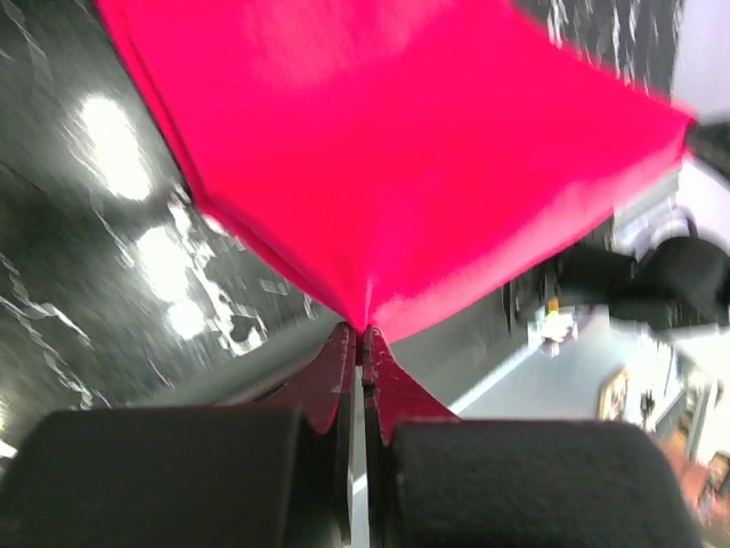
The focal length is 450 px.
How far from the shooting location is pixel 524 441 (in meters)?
0.034

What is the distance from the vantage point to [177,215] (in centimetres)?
22.5

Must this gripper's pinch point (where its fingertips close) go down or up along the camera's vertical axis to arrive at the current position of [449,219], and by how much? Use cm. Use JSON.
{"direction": "up", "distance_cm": 4.4}

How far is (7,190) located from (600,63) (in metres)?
0.485

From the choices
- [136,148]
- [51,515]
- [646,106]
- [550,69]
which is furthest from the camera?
[550,69]

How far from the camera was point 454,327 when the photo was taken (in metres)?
0.393

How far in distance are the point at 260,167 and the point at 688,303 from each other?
35.5 cm

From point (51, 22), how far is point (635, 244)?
65.8cm

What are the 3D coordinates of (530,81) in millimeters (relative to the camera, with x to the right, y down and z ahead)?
(93, -112, 251)

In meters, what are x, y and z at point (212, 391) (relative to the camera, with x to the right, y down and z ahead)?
(-0.092, 0.068, 0.266)

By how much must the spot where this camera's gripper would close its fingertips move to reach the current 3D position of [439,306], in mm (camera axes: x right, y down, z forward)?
(29, -9, 15)

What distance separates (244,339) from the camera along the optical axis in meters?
0.268

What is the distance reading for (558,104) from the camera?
23.8cm

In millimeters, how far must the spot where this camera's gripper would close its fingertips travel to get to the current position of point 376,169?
92

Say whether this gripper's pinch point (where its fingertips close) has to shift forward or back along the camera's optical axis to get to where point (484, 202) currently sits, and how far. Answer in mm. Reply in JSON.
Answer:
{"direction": "forward", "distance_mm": 45}

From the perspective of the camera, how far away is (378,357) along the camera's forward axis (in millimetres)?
110

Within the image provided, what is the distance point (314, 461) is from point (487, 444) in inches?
0.80

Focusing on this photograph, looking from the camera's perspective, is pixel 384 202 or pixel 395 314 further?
pixel 384 202

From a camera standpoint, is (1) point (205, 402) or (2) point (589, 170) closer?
(2) point (589, 170)

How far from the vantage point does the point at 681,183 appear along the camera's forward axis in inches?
25.35

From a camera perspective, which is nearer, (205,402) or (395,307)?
(395,307)

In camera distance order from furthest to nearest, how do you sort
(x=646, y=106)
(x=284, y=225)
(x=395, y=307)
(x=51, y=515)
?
(x=646, y=106)
(x=284, y=225)
(x=395, y=307)
(x=51, y=515)

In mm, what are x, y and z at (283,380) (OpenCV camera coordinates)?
(-56, 69, 299)

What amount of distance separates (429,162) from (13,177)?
17.9 cm

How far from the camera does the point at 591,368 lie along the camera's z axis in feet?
2.043

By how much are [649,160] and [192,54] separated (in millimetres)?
225

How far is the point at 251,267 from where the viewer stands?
0.848 feet
